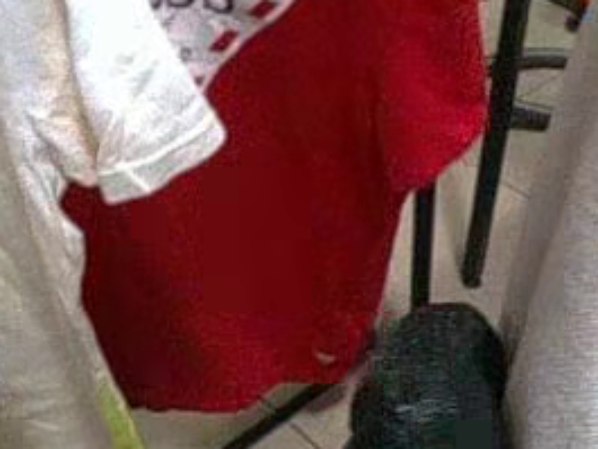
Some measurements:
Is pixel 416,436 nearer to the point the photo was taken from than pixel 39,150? Yep.
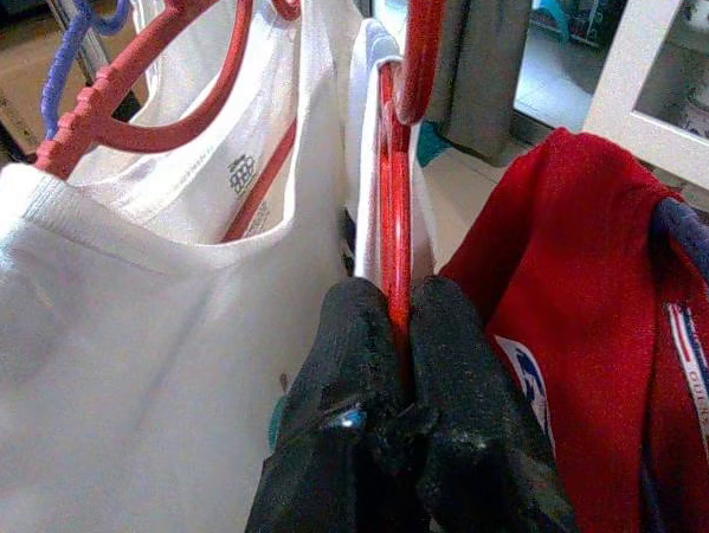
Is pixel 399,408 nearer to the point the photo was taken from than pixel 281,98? Yep.
